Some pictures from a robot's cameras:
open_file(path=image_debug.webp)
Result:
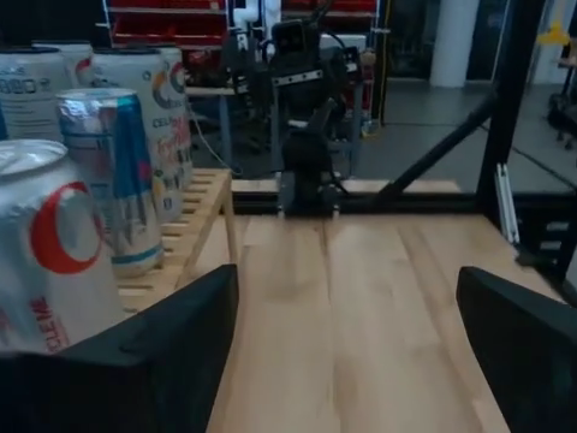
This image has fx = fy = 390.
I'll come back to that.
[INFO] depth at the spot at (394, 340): 467 mm
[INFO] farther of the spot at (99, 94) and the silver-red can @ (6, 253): The spot at (99, 94)
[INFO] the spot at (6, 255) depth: 172 mm
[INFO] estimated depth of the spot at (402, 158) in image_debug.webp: 3644 mm
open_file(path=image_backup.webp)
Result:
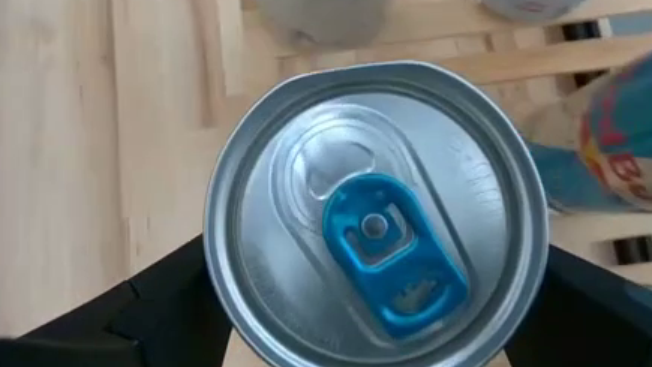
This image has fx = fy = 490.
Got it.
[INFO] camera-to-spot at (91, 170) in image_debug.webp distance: 271 mm
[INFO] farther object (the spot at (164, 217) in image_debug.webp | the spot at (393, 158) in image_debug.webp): The spot at (393, 158) in image_debug.webp
